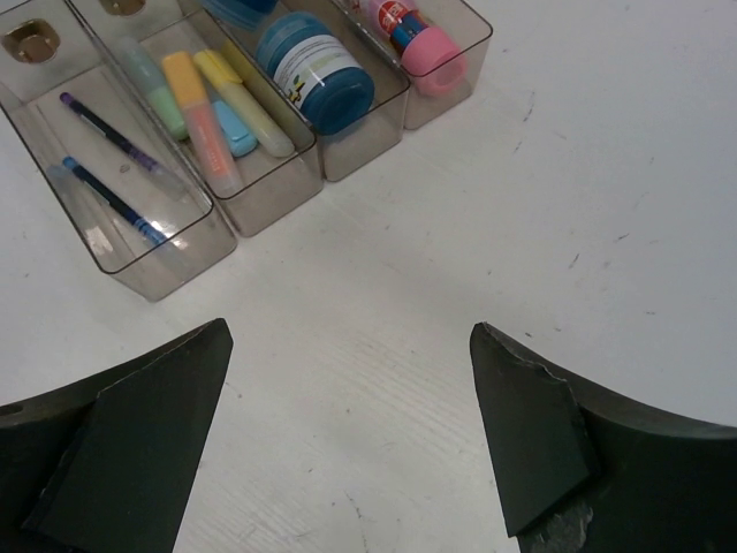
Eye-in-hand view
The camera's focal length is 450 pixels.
Is the gap between the fingertips and the blue pen located at column 121, row 207 smaller than 110 millimetres? Write 1 for yes and 0 for no. 0
Is the gap between the fingertips and the blue-labelled jar located at column 301, row 54 smaller than 100 millimetres? Write 1 for yes and 0 for no. 0
